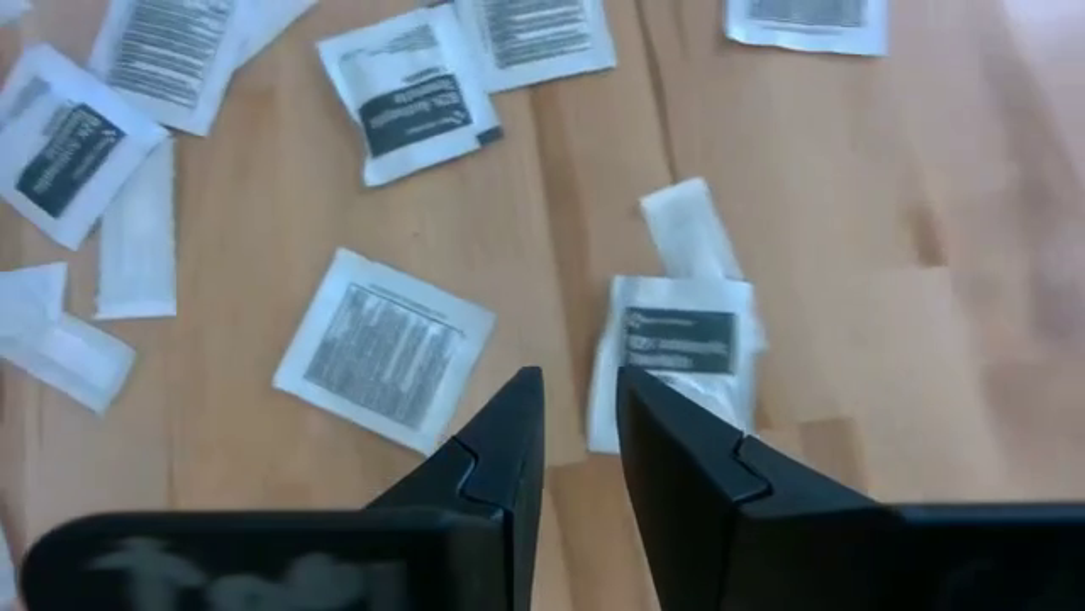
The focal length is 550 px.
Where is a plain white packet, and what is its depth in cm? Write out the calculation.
Location: (390, 340)
Endpoints: (305, 314), (464, 386)
Apparent span = √((464 - 305)² + (386 - 314)²) = 175 px
Real span ≈ 5.7 cm
Distance from the camera = focal length × real span / apparent span = 550 × 5.7 / 175 = 17.9 cm
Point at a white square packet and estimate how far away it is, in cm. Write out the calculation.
Location: (166, 44)
Endpoints: (102, 30), (233, 71)
Apparent span = √((233 - 102)² + (71 - 30)²) = 137 px
Real span ≈ 5.0 cm
Distance from the camera = focal length × real span / apparent span = 550 × 5.0 / 137 = 20.1 cm
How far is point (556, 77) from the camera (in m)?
0.19
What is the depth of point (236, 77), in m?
0.19
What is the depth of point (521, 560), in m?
0.07
